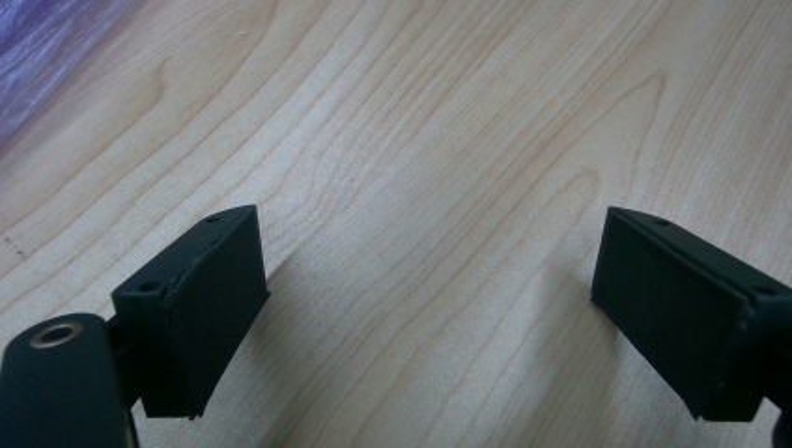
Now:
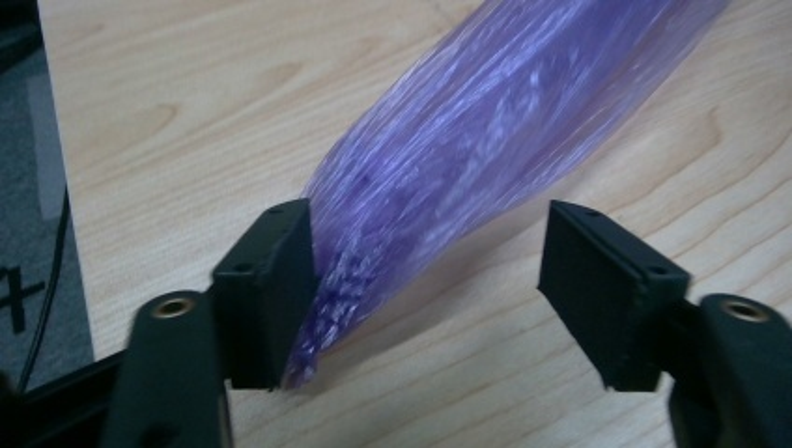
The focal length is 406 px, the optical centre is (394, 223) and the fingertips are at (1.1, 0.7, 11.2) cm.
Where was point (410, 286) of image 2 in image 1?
out of view
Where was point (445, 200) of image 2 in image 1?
out of view
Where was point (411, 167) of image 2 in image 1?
out of view
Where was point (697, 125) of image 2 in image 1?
[140, 87]
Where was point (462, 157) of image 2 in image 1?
out of view
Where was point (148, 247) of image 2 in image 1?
out of view
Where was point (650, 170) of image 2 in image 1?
[66, 163]
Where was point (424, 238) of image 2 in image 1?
out of view
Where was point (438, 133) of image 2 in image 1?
out of view
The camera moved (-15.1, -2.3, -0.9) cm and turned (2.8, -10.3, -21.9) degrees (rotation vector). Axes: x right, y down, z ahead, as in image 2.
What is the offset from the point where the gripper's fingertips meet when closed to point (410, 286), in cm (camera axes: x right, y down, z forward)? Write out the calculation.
Same point in image 1: out of view, so can't triangulate
Depth ≈ 12.1 cm
Right of the camera = (x - centre x) · depth / focal length = (410 - 394) · 12.1 / 406 = 0.5 cm
Down from the camera = (y - centre y) · depth / focal length = (286 - 223) · 12.1 / 406 = 1.9 cm
Offset = (right, down, depth) - fingertips = (0.5, 1.9, 12.1) - (1.1, 0.7, 11.2) = (-0.6, 1.2, 0.9) cm
Between the fingers? maybe
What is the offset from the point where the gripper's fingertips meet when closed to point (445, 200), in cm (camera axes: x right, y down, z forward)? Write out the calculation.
Same point in image 1: out of view, so can't triangulate
Depth ≈ 11.9 cm
Right of the camera = (x - centre x) · depth / focal length = (445 - 394) · 11.9 / 406 = 1.5 cm
Down from the camera = (y - centre y) · depth / focal length = (200 - 223) · 11.9 / 406 = -0.7 cm
Offset = (right, down, depth) - fingertips = (1.5, -0.7, 11.9) - (1.1, 0.7, 11.2) = (0.4, -1.4, 0.7) cm
Between the fingers? maybe
